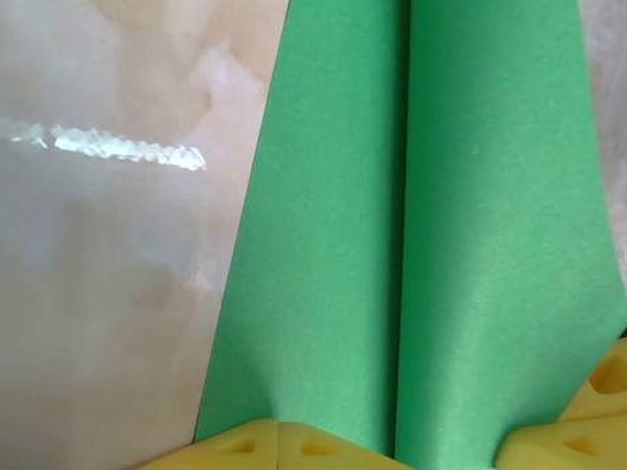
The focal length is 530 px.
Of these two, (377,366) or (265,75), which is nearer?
(265,75)

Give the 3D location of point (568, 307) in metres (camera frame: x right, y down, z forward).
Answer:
(0.048, 0.014, 0.102)

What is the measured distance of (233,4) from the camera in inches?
2.64

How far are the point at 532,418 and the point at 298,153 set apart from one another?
74 millimetres

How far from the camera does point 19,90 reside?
5.1 centimetres

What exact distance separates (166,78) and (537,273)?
2.83 inches

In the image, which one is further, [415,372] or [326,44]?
[415,372]

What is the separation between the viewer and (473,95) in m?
0.085

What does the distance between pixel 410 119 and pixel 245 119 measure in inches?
1.32

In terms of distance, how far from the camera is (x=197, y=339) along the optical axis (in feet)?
0.251

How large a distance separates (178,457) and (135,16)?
59 millimetres

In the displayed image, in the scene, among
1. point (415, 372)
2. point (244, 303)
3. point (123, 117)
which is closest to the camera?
point (123, 117)

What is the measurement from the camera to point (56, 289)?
5.9 centimetres

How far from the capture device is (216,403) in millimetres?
81

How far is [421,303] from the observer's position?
0.333 feet

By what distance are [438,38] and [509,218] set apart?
32 millimetres

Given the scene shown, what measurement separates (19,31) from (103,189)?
1.8 centimetres

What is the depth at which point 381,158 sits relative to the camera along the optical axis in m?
0.094

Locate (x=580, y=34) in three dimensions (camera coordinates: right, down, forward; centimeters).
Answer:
(4.0, -3.0, 8.3)

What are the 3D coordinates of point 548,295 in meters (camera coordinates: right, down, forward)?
(0.043, 0.011, 0.100)

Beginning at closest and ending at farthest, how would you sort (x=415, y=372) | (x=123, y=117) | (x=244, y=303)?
(x=123, y=117)
(x=244, y=303)
(x=415, y=372)

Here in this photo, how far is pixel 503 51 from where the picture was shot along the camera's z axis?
3.24 inches

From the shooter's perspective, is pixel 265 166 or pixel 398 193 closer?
pixel 265 166
